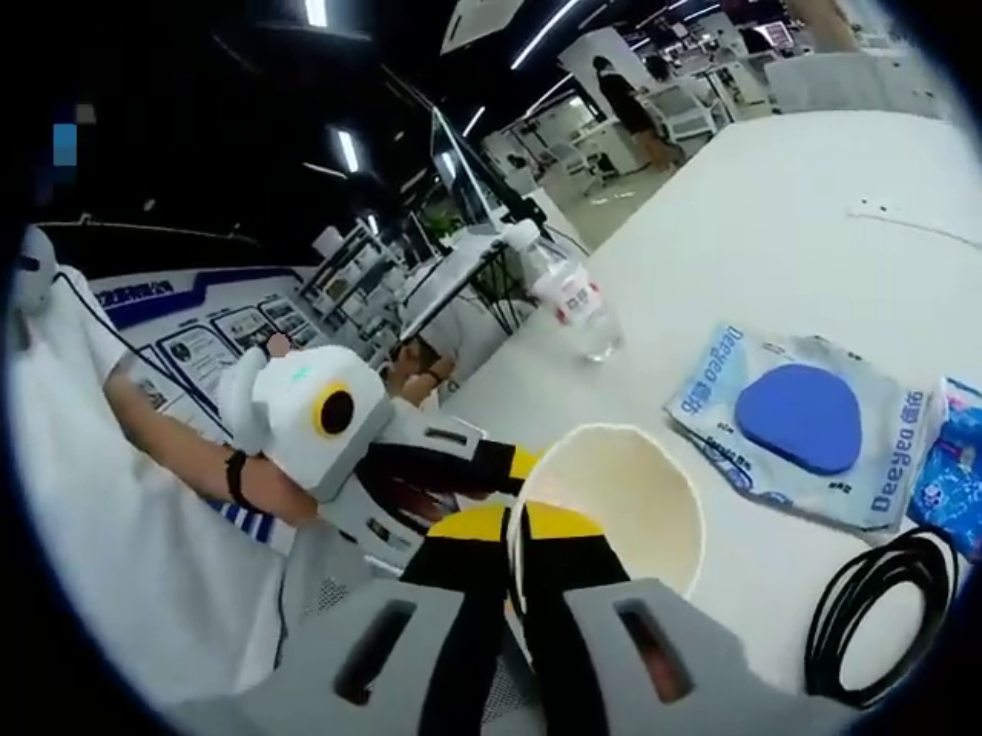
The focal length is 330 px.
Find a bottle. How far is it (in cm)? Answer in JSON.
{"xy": [557, 279], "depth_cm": 30.3}
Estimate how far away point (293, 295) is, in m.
3.84
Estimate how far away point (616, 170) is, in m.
3.48
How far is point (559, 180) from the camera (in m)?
4.16
